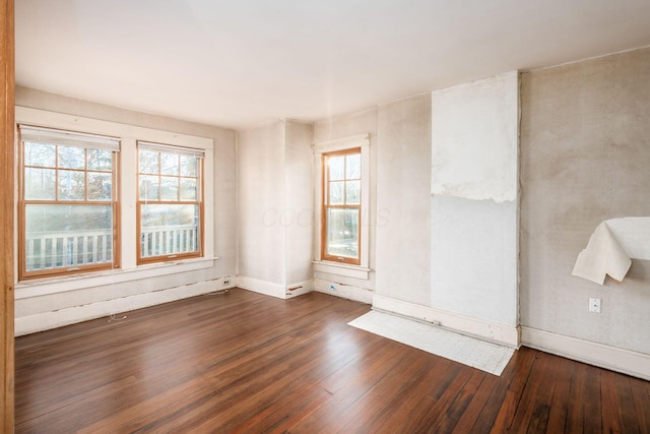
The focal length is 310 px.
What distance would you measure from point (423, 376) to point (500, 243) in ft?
4.98

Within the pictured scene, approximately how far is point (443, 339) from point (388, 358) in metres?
0.75

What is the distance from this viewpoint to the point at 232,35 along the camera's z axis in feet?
7.74

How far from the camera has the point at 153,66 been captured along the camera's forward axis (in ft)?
9.44

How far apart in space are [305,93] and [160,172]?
96.8 inches

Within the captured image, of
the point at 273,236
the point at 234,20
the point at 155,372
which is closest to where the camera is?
the point at 234,20

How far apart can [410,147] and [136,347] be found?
368cm

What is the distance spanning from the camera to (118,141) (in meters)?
4.04

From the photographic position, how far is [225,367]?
2682mm

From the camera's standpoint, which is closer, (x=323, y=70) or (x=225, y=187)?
(x=323, y=70)

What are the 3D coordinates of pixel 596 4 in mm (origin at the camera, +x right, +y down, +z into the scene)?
(1758, -1374, 2006)

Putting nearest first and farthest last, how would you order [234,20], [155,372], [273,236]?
1. [234,20]
2. [155,372]
3. [273,236]

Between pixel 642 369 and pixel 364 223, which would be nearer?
pixel 642 369

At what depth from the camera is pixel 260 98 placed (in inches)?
148

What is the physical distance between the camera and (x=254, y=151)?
201 inches

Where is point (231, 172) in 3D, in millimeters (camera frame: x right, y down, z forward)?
(-1602, -762, 5285)

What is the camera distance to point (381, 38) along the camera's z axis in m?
2.41

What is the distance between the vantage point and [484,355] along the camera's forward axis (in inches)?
114

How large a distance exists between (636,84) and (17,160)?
5.97 meters

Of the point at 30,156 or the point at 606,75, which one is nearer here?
the point at 606,75

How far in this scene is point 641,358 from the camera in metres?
2.52

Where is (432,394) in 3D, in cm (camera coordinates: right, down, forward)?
(80, 132, 230)

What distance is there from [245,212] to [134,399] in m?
3.34
